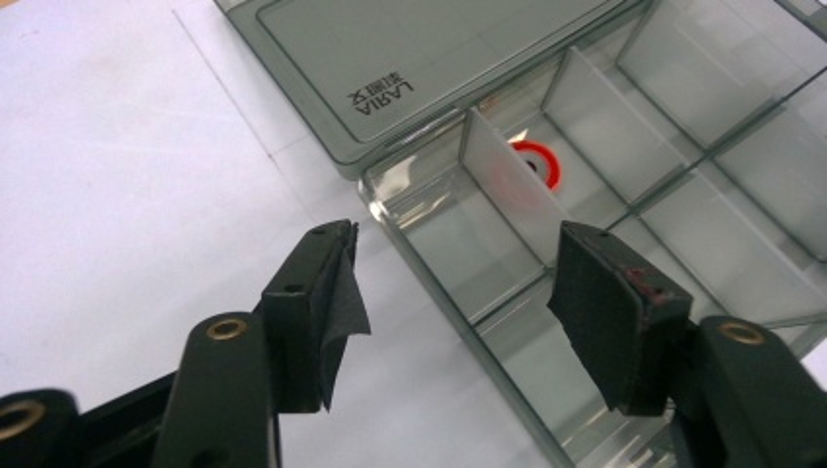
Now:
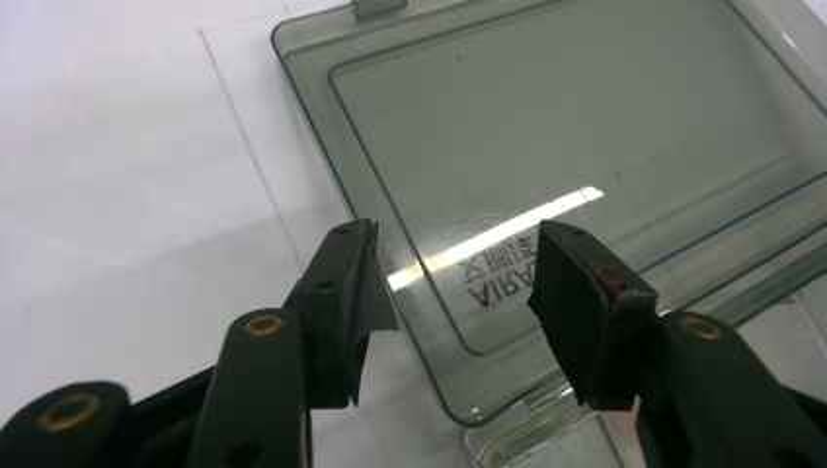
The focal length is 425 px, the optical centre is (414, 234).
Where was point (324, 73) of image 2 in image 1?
[253, 14]
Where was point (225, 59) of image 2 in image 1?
[190, 22]
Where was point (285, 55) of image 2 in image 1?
[228, 11]
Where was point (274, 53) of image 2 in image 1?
[221, 12]
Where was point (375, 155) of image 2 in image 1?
[295, 56]
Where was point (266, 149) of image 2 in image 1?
[222, 68]
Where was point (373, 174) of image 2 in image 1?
[295, 68]
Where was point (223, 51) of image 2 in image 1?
[188, 18]
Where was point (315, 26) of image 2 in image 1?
out of view
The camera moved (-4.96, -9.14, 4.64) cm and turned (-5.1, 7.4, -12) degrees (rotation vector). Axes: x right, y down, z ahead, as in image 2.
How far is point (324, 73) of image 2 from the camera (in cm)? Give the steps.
Match in image 1: (253, 14)
Lens distortion: small
With the camera's turn undone = (253, 14) rotated by (5.1, -7.4, 12) degrees = (236, -89)
Shift in y = -89 − 73 = -162 px
Pixels from centre = -89 − 234 = -323 px
Depth = (focal length × move down − pixels from centre × move ahead) ÷ shift = (425 × (-9.14) − (-323) × 4.64) ÷ (-162) = (-3884.5 − (-1498.72)) ÷ (-162) = -2385.78 ÷ (-162) = 14.7 cm
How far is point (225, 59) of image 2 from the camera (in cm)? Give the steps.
Match in image 1: (190, 22)
Lens distortion: small
With the camera's turn undone = (190, 22) rotated by (5.1, -7.4, 12) degrees = (161, -102)
Shift in y = -102 − 59 = -161 px
Pixels from centre = -102 − 234 = -336 px
Depth = (focal length × move down − pixels from centre × move ahead) ÷ shift = (425 × (-9.14) − (-336) × 4.64) ÷ (-161) = (-3884.5 − (-1559.04)) ÷ (-161) = -2325.46 ÷ (-161) = 14.4 cm
